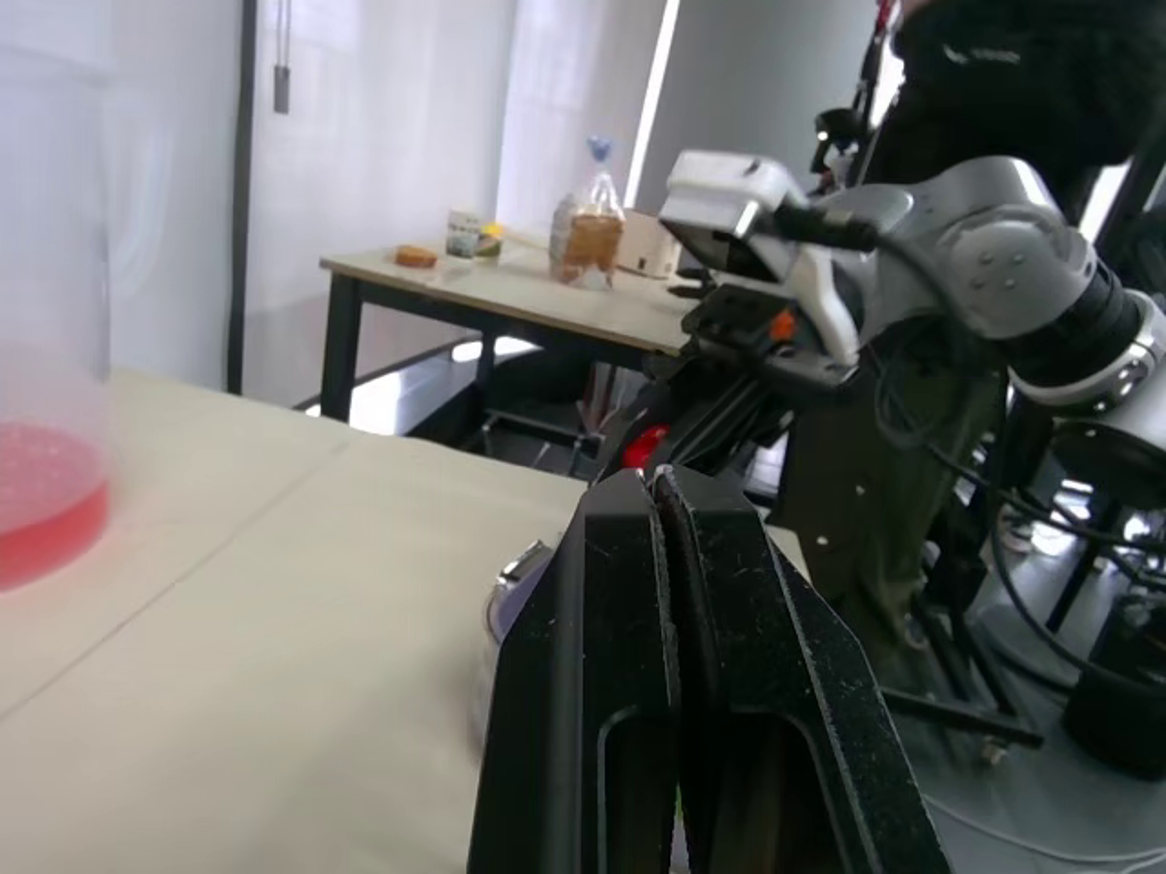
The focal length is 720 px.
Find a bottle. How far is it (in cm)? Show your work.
Pixel: (589, 217)
Endpoints: (560, 205), (624, 218)
Apparent size = √((624 - 560)² + (218 - 205)²) = 65 px
True size ≈ 12.5 cm
Depth = focal length × true size / apparent size = 720 × 12.5 / 65 = 138.5 cm
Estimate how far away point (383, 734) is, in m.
0.33
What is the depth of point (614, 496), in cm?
8.2
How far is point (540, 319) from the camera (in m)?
1.12
